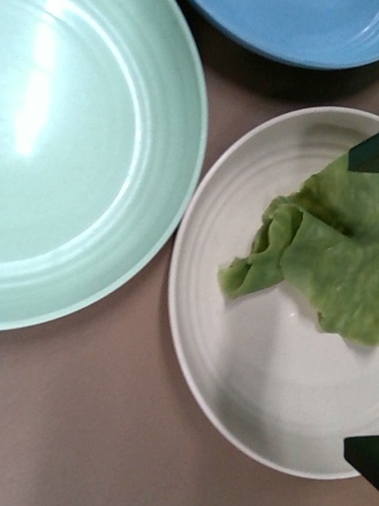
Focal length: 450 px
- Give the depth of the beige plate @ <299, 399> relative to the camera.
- 9.6 in
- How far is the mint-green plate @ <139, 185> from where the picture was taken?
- 8.6 in
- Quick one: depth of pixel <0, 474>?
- 8.1 in
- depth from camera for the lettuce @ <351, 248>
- 9.3 in
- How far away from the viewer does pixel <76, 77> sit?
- 8.6 in
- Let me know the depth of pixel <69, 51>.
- 8.6 in
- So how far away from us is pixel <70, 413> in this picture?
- 8.5 in
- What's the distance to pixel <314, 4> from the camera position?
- 10.4 in
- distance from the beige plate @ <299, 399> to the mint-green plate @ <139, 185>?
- 5.7 in
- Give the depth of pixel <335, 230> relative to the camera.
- 9.4 in
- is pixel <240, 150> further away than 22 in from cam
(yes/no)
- no
